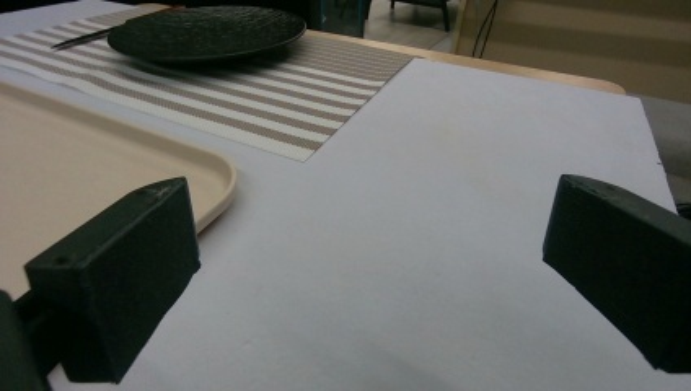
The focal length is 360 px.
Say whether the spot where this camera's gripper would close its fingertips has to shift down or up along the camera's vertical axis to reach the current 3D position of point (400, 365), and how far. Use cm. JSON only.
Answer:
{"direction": "down", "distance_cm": 5.8}

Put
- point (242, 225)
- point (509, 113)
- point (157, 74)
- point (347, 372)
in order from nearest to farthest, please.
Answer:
point (347, 372) → point (242, 225) → point (509, 113) → point (157, 74)

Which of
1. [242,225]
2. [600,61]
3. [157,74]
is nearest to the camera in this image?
[242,225]

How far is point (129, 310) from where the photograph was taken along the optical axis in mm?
62

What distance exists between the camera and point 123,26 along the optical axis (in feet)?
1.29

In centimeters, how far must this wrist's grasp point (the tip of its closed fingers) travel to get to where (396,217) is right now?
8.7

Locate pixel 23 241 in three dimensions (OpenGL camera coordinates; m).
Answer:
(-0.160, -0.023, -0.175)

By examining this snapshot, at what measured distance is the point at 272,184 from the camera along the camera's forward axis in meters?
0.22

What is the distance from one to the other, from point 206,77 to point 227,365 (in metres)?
0.29

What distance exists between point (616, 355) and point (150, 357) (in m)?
0.18

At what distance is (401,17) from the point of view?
3345 mm

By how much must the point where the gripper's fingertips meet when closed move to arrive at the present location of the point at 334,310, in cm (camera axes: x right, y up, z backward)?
(-1.3, -4.3, -4.0)

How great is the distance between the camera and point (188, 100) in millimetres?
303

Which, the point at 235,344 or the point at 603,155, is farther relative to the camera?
the point at 603,155

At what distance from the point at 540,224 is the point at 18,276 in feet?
0.85

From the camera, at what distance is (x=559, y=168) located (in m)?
0.23

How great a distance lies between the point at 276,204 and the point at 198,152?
6.5 centimetres

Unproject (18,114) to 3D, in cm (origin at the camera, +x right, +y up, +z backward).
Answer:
(-25.2, 6.2, -27.2)

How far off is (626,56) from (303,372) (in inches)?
64.10

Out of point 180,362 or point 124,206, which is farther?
point 180,362

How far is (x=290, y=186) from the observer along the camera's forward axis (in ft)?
0.71

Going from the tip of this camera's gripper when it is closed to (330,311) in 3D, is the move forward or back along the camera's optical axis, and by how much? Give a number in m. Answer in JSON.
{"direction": "forward", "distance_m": 0.039}

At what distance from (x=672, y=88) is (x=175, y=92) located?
5.410 feet

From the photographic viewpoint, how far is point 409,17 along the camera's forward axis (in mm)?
3355

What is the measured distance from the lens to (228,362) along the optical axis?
134mm

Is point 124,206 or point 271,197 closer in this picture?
point 124,206

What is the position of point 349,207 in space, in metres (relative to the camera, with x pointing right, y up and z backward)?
(0.003, -0.007, -0.203)
